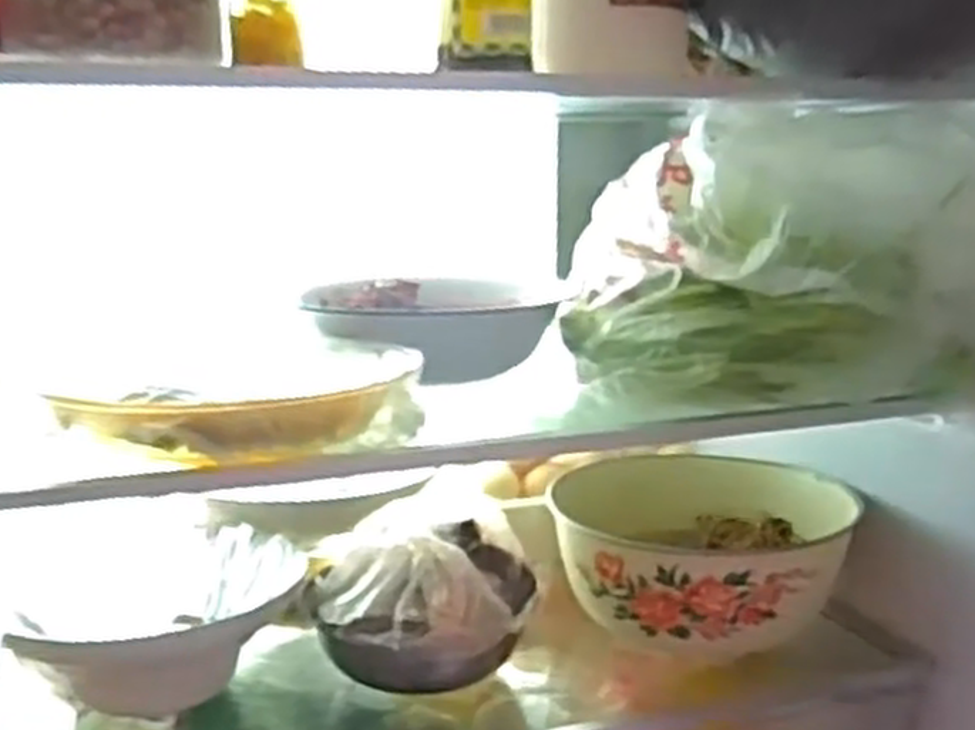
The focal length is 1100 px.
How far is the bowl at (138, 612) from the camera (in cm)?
65.6
